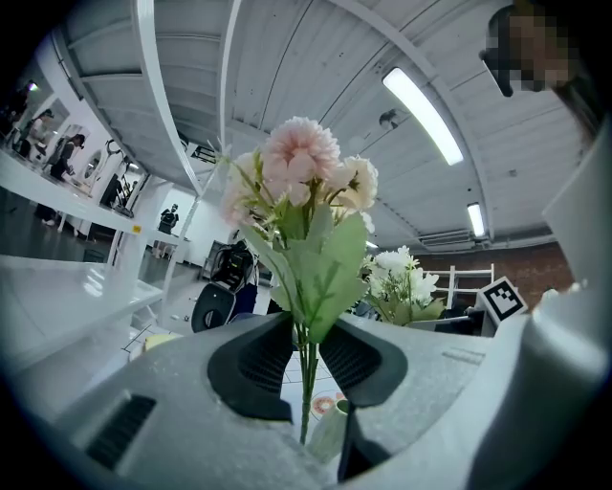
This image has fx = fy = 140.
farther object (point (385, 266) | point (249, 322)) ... point (385, 266)
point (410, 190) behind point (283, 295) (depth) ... 6.9ft
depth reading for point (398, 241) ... 12.8ft
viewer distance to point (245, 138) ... 6.0ft
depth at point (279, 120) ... 5.4ft
